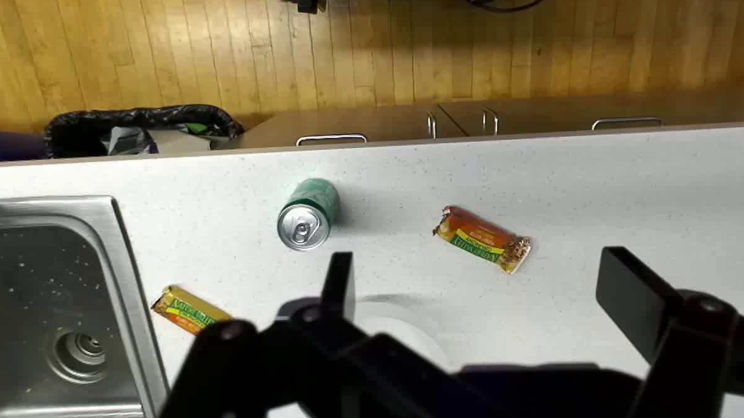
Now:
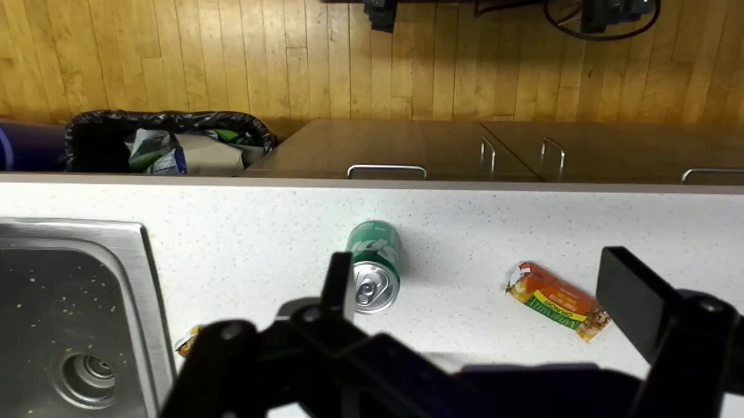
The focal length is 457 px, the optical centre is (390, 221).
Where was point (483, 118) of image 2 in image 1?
[442, 100]
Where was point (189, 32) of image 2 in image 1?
[159, 38]
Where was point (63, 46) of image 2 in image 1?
[40, 59]
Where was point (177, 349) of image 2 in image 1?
[152, 307]
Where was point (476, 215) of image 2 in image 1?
[402, 167]
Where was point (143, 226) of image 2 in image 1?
[113, 198]
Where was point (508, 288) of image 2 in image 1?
[434, 230]
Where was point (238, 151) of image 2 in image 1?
[207, 141]
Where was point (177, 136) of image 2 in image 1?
[150, 132]
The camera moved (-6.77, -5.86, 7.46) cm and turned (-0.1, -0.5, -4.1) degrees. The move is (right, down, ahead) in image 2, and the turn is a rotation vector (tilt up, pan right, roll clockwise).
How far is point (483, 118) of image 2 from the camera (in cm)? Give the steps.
In image 1: (442, 100)
Lens distortion: small
Without the rotation = (442, 100) rotated by (0.1, 0.5, 4.1) degrees = (455, 103)
Shift in x = 455 - 483 = -28 px
Pixels from centre = 455 - 390 = 65 px
Depth = (focal length · move right - pixels from centre · move ahead) / shift = (457 · (-6.77) - 65 · 7.46) / (-28) = (-3093.89 - 484.9) / (-28) = -3578.79 / (-28) = 127.8 cm
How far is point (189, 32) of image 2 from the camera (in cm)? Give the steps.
In image 1: (159, 38)
Lens distortion: small
Without the rotation = (159, 38) rotated by (0.1, 0.5, 4.1) degrees = (177, 22)
Shift in x = 177 - 189 = -12 px
Pixels from centre = 177 - 390 = -213 px
Depth = (focal length · move right - pixels from centre · move ahead) / shift = (457 · (-6.77) - (-213) · 7.46) / (-12) = (-3093.89 - (-1588.98)) / (-12) = -1504.91 / (-12) = 125.4 cm
